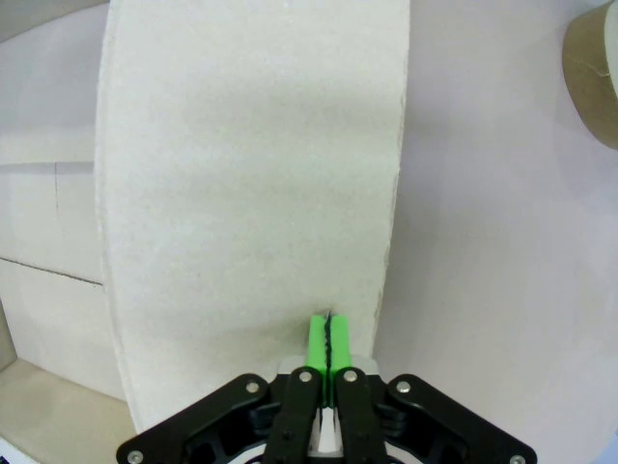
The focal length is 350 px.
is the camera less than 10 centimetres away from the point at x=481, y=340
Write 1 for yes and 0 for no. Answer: 0
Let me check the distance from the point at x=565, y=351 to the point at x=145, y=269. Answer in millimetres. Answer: I'd say 312 millimetres.
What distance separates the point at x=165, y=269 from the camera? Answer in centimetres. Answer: The camera is 12.7 centimetres from the point at x=165, y=269.
